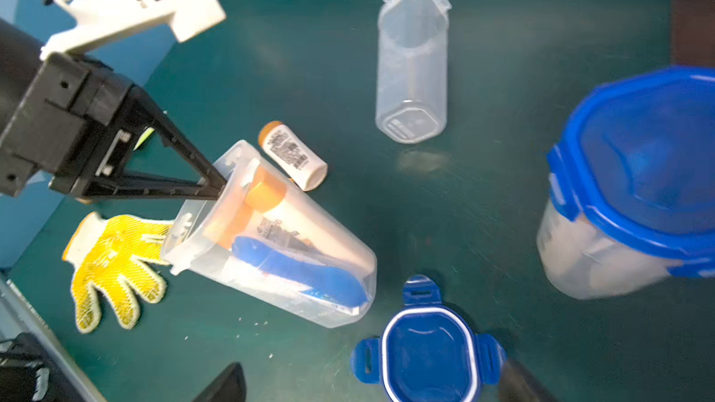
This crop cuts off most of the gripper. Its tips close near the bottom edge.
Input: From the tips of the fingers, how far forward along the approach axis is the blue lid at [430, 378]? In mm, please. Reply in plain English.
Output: Counting only the direction the gripper points, the blue lid at [430, 378] is ahead of the jaw tips by 104 millimetres.
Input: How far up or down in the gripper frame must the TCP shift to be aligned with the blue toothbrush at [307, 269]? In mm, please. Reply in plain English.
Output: The TCP, moving up or down in the gripper frame to center on the blue toothbrush at [307, 269], needs to go 44 millimetres down.
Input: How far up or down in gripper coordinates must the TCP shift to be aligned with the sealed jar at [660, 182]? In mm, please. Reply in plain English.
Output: For the arm to point straight at the sealed jar at [660, 182], its up/down shift in the gripper's own frame is 39 millimetres up.
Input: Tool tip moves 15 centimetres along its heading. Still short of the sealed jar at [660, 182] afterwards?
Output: no
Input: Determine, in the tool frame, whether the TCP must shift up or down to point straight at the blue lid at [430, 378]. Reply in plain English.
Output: In the gripper's frame, pointing straight at the blue lid at [430, 378] requires the gripper to move down.
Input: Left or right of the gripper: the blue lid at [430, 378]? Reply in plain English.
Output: Relative to the end effector, the blue lid at [430, 378] falls on the right.
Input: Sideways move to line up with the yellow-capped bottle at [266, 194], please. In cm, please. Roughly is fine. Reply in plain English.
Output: In the left-right direction, the yellow-capped bottle at [266, 194] is displaced from the claw by 6 centimetres left.
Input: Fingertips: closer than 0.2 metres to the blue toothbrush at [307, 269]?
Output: yes
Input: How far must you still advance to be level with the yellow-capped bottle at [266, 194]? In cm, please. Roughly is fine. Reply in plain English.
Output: Only counting the approach direction, the yellow-capped bottle at [266, 194] is forward of the fingertip plane by 12 centimetres.
